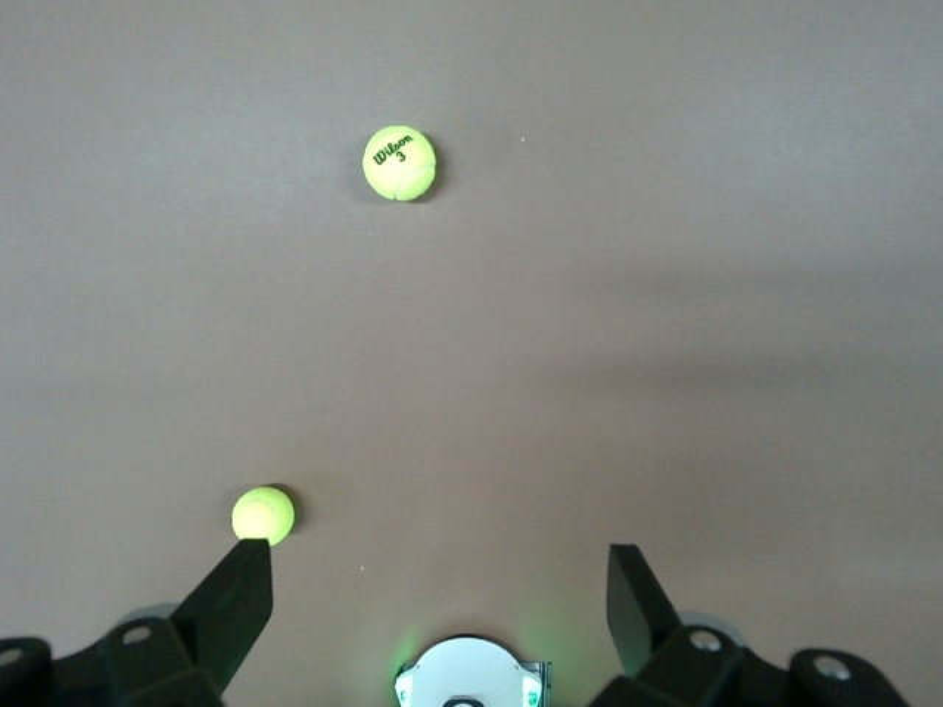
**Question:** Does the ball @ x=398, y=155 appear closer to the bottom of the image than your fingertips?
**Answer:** No

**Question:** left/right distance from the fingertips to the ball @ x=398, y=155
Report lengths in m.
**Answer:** Left by 0.061 metres

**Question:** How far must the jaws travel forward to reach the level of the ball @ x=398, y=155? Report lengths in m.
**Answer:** 0.376 metres

